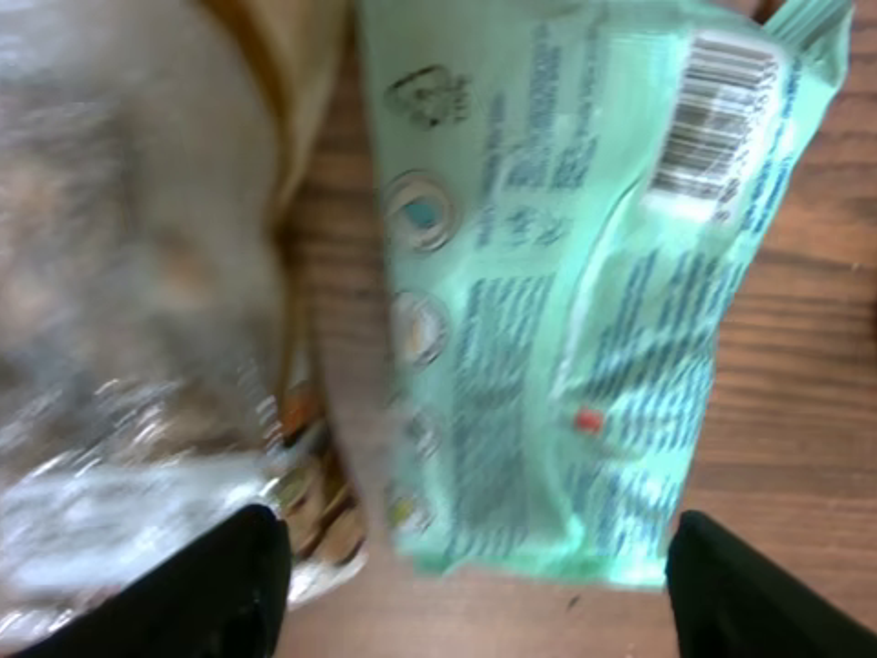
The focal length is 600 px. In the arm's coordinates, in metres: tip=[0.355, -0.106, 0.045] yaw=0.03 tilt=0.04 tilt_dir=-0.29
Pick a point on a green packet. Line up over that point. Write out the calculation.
Green packet: pixel (594, 127)
Spot straight below the gripper: (464, 461)
Gap right in the image ≈ 0.020 m
Gap up in the image ≈ 0.059 m
Image right, in the arm's axes = (cos(yaw), sin(yaw)) = (cos(0.03), sin(0.03)) = (1.000, 0.030)
Image up, in the arm's axes = (-sin(yaw), cos(yaw)) = (-0.030, 1.000)
Move = gap right × image right + gap up × image up = 0.020 × (1.000, 0.030) + 0.059 × (-0.030, 1.000) = (0.018, 0.060) m
Target = tip + move = (0.355, -0.106) + (0.018, 0.060) = (0.373, -0.046) m
Length of the move = √(0.018² + 0.060²) = 0.063 m
Lined up before the move (within 0.02 m)? 0.063 ≥ 0.02, so no
